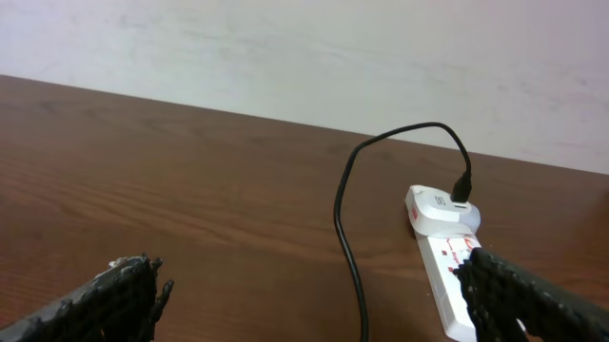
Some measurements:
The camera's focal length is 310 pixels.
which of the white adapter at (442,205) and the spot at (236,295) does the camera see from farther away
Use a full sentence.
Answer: In terms of distance to the camera, between the white adapter at (442,205) and the spot at (236,295) the larger belongs to the white adapter at (442,205).
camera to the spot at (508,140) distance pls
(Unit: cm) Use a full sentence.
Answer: The spot at (508,140) has a depth from the camera of 57.9 cm.
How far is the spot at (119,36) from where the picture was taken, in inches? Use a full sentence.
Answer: Along the camera's viewing axis, the spot at (119,36) is 22.8 in out.
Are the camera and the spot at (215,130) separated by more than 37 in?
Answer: No
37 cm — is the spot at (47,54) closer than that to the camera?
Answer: No
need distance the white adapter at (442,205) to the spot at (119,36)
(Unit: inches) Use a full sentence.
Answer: The distance from the white adapter at (442,205) to the spot at (119,36) is 24.7 in.
